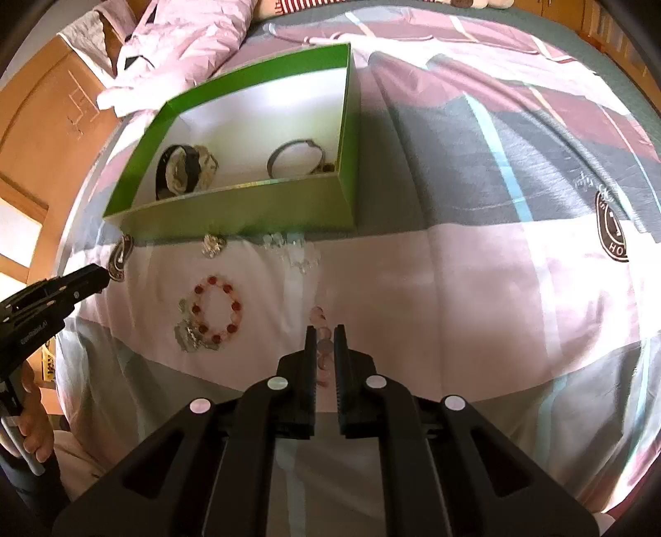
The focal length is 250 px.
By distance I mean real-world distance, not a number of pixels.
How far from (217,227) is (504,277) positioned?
0.24m

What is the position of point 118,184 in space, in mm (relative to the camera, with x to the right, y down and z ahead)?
(-252, -102, 218)

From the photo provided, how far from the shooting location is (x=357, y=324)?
17.6 cm

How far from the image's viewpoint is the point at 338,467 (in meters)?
0.14

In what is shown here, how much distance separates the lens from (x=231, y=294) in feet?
0.69

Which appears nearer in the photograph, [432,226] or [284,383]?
[284,383]

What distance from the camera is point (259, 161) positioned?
0.25 m

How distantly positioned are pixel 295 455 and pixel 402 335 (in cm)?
12.1

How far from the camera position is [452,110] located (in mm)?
213

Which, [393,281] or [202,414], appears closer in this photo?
[202,414]

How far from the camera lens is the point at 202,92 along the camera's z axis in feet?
0.84

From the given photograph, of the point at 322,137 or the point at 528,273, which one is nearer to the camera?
the point at 528,273

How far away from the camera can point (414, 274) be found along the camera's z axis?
17.8 cm

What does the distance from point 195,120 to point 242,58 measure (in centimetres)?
27.0

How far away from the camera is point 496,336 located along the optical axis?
0.485 feet

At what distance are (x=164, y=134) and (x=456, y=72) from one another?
0.41 metres

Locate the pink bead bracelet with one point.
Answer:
(322, 346)

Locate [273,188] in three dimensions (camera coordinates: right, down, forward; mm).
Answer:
(-33, -50, 150)
